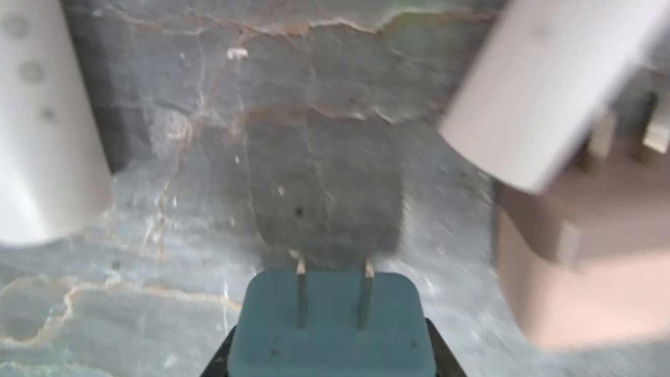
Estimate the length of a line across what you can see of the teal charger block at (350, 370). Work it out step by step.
Real size ~ 4.3 cm
Endpoints: (227, 370), (436, 370)
Size in pixels = 436 - 227 = 209 px
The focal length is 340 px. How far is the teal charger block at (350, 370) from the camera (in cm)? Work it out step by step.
Distance = focal length * real size / size in pixels = 340 * 4.3 / 209 = 7.0 cm
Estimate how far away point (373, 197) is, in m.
0.10
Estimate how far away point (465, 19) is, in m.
0.08
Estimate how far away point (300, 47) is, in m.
0.08
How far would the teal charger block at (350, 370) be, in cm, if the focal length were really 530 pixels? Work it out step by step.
Distance = focal length * real size / size in pixels = 530 * 4.3 / 209 = 10.9 cm
